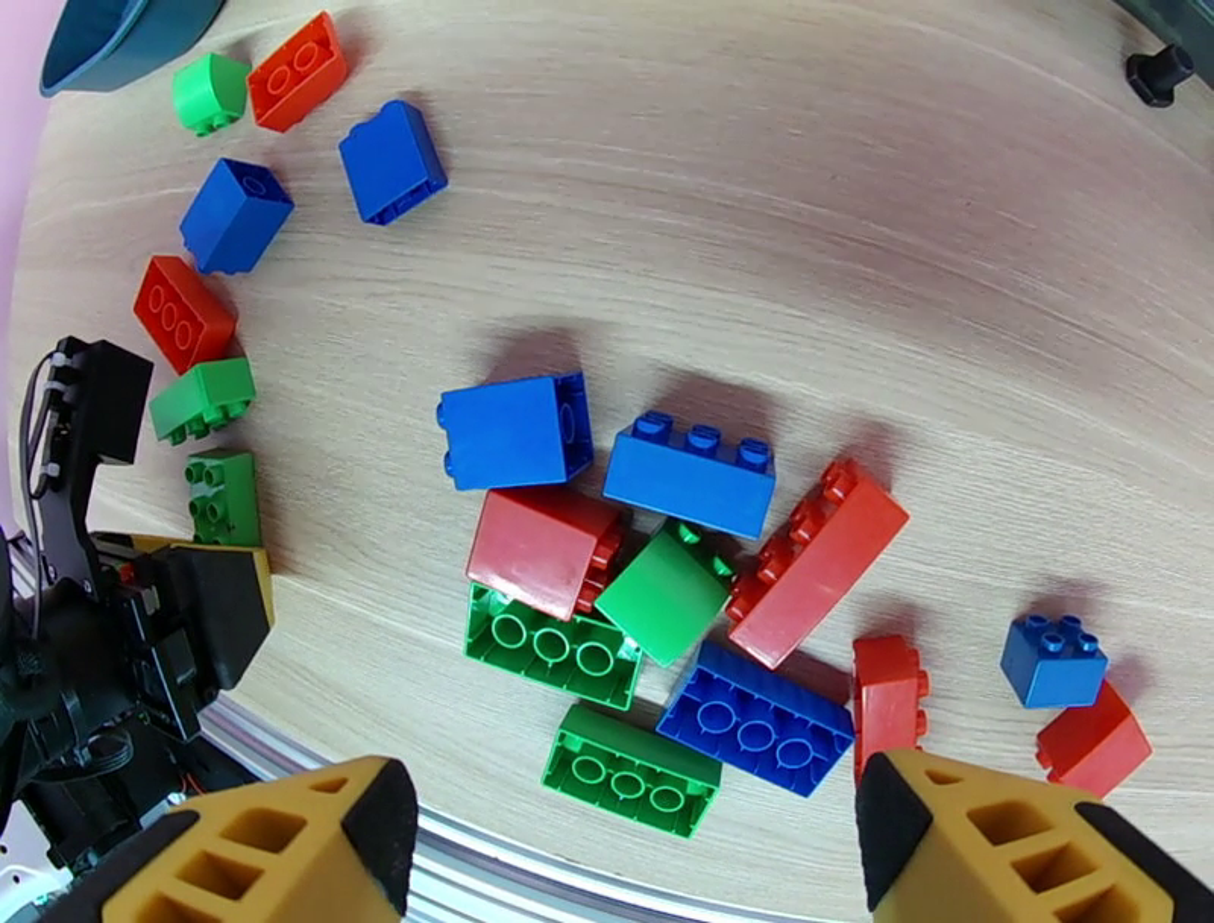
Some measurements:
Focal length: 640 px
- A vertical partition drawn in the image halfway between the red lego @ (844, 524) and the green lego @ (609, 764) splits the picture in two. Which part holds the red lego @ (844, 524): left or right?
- Right
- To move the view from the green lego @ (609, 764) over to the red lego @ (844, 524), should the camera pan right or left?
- Right
